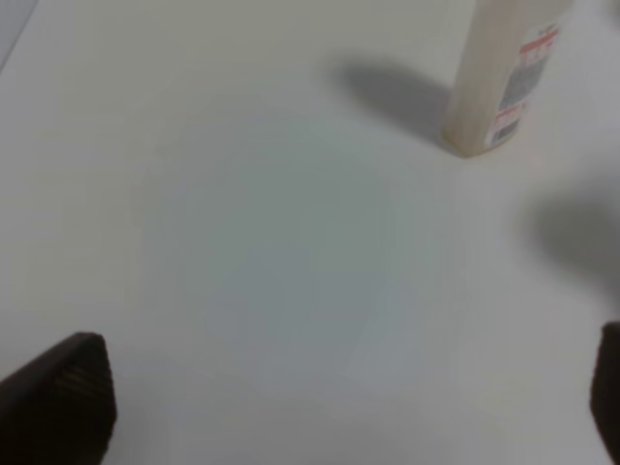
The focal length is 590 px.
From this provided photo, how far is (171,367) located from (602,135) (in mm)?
388

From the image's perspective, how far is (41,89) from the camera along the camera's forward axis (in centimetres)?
48.9

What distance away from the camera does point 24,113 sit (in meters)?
0.470

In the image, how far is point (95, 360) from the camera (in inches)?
4.60

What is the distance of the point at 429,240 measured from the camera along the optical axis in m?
0.414

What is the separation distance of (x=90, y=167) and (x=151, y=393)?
0.625 feet

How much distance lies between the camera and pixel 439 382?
1.145ft

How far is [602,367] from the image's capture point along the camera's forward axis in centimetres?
12.0

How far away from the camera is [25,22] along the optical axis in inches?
21.05

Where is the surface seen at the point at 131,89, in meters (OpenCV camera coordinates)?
(-0.155, -0.122, 0.496)

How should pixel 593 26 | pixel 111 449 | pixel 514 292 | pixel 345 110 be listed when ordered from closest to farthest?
1. pixel 111 449
2. pixel 514 292
3. pixel 345 110
4. pixel 593 26

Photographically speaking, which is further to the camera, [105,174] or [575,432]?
[105,174]

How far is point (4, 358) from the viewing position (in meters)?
0.344

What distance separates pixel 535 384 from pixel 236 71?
0.349 m

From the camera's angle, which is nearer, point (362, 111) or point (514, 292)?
point (514, 292)

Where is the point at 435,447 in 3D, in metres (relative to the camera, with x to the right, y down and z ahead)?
(0.066, 0.116, 0.325)

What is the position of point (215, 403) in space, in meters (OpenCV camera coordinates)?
(-0.057, 0.095, 0.334)

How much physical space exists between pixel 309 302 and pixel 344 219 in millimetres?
75

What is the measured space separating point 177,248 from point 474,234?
207mm

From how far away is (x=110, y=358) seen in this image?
0.347m

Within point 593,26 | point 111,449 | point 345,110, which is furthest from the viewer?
point 593,26

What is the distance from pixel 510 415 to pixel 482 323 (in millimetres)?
60

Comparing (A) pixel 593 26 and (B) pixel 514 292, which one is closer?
(B) pixel 514 292
